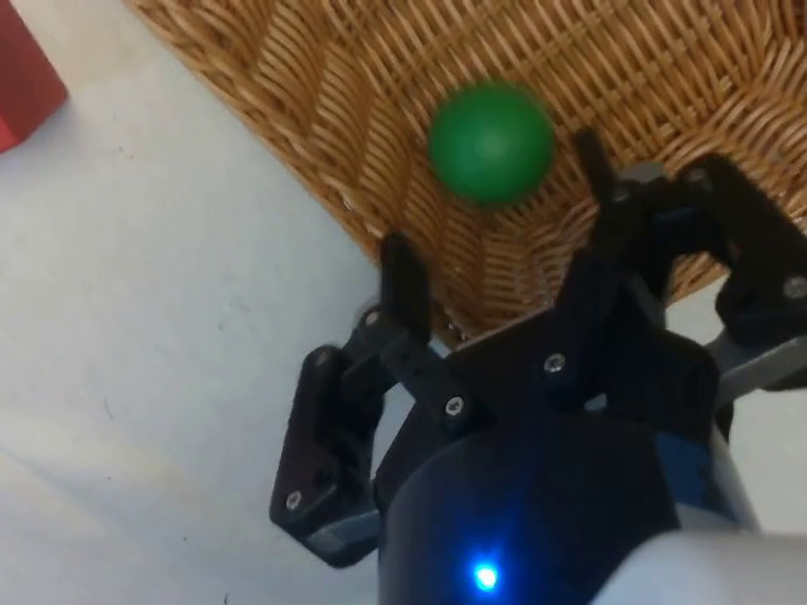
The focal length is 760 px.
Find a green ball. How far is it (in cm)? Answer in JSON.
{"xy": [492, 139], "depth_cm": 26.9}
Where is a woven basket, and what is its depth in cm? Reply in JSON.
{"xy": [341, 82], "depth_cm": 26.5}
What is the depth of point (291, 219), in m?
0.332
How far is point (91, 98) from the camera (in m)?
0.299
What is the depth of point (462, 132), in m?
0.271
